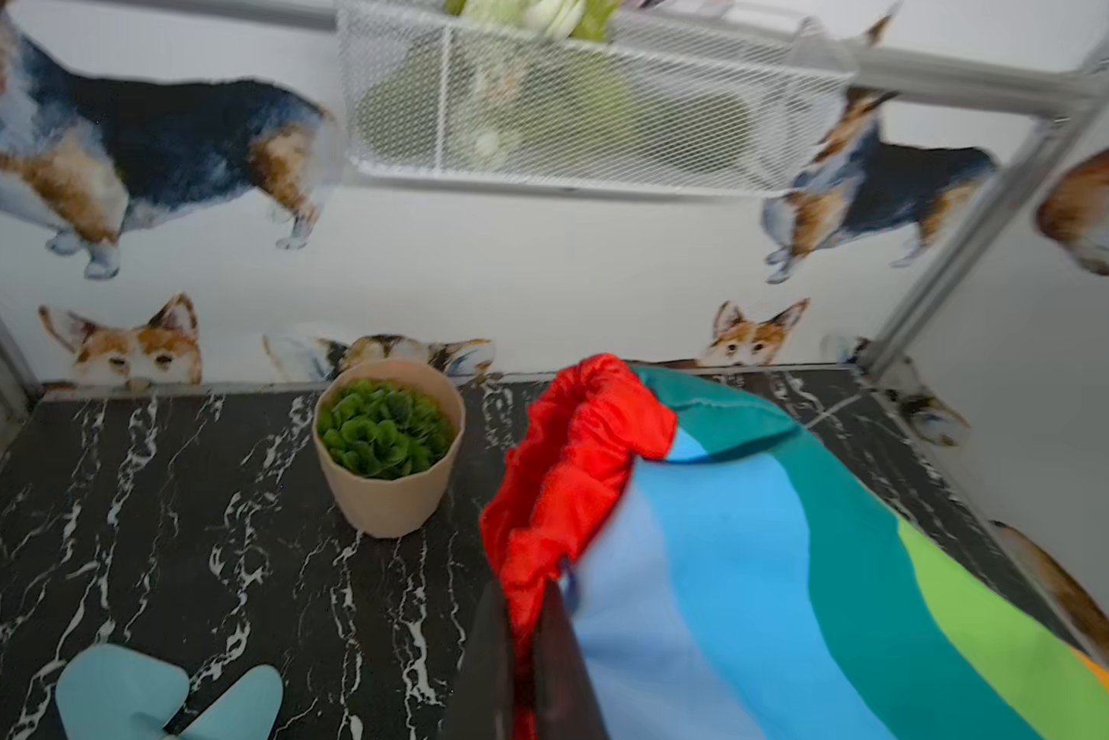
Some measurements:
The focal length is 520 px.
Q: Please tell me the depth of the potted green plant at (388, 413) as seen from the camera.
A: approximately 472 mm
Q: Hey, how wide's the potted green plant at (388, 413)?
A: approximately 130 mm
